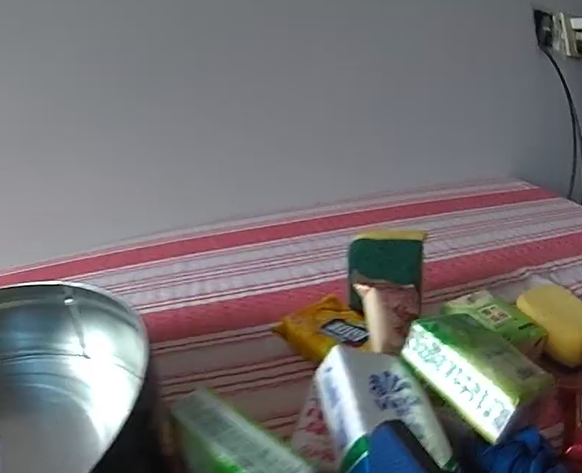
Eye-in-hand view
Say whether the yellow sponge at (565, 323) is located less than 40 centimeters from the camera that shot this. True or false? True
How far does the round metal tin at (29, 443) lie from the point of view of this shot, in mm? 219 millimeters
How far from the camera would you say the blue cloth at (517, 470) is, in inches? 6.5 inches
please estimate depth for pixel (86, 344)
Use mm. 287 millimeters
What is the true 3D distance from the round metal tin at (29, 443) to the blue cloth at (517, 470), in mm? 272 millimeters
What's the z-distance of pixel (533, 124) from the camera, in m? 0.712 meters
